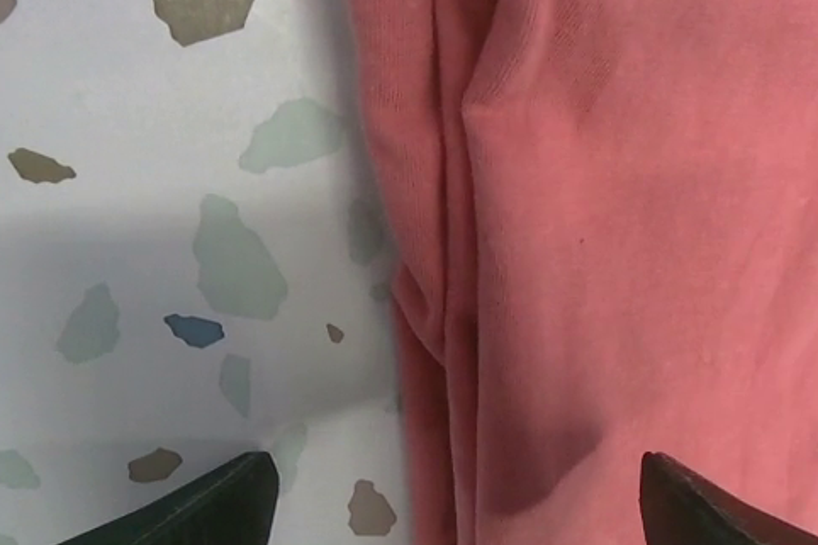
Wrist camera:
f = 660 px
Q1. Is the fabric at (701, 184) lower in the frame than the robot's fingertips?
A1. no

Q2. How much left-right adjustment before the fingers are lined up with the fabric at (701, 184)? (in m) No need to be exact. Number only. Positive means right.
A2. 0.05

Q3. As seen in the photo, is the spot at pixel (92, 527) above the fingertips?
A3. no

